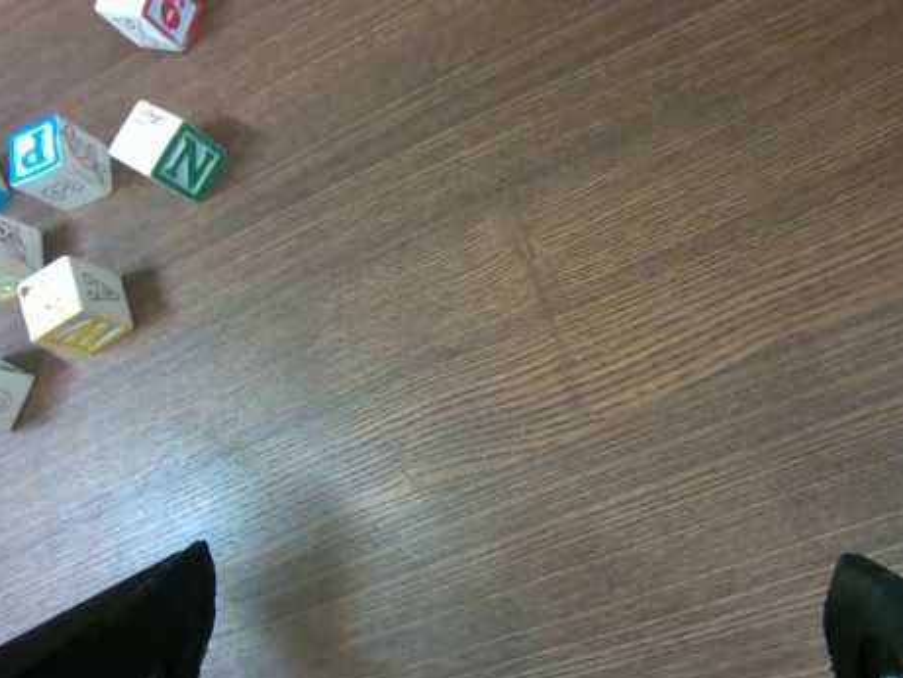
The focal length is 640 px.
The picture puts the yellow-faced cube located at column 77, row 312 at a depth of 10.8 in.
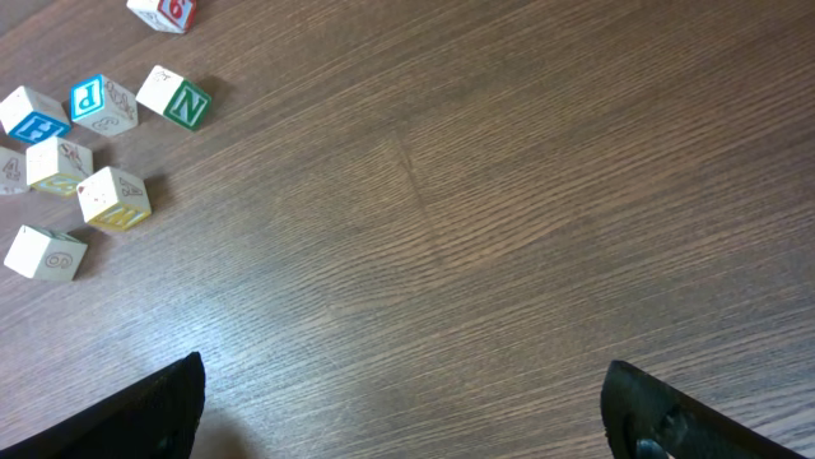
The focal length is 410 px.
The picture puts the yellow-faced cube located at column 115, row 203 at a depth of 10.8 in.
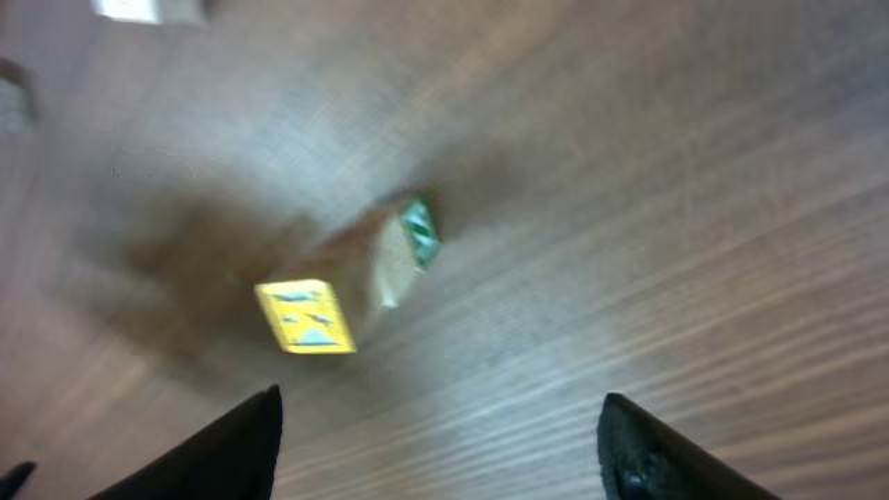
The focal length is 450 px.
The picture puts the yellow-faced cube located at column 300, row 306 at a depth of 6.2 in.
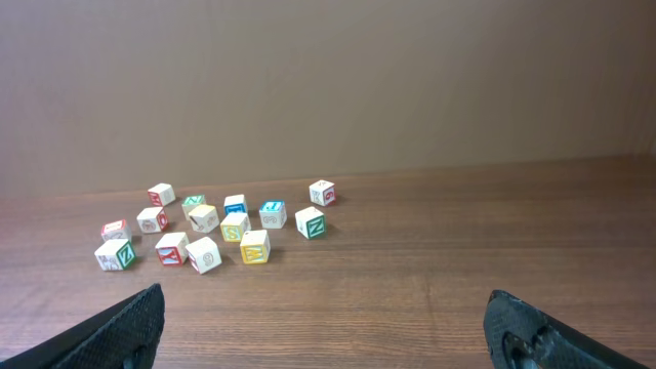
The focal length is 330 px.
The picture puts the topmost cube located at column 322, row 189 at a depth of 20.7 in.
